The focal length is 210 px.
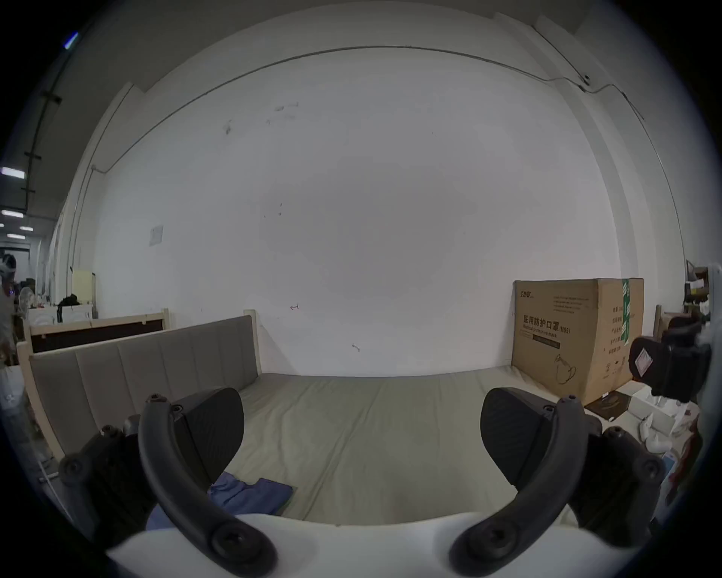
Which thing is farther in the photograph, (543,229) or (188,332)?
(543,229)

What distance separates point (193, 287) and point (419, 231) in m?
1.514

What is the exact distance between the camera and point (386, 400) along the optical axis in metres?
0.822

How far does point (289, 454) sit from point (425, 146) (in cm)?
159.1

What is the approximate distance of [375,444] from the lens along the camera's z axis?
537 mm

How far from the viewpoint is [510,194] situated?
102.2 cm

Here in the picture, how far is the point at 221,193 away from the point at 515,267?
1951mm

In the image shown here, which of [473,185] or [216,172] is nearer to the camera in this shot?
[473,185]

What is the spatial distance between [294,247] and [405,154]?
2.777 ft

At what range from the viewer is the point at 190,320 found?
1204 millimetres

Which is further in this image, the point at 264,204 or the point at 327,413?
the point at 264,204

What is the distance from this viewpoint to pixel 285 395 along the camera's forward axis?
2.840ft

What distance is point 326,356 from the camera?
1123 mm

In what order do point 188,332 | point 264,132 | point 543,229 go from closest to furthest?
point 188,332, point 543,229, point 264,132

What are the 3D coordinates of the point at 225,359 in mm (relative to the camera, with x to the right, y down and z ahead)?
(-631, 322, 828)

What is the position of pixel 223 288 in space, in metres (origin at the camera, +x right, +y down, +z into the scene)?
(-0.868, -0.008, 1.176)

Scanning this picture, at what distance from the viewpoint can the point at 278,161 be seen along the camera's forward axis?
1147 mm

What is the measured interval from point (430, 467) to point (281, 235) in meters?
1.243

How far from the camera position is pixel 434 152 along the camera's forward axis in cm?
106.8

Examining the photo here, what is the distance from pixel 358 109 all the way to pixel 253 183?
0.862 metres

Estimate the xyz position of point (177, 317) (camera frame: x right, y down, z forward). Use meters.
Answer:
(-1.386, 0.207, 1.217)

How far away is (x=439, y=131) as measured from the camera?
1062mm

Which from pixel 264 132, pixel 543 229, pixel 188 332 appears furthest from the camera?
pixel 264 132
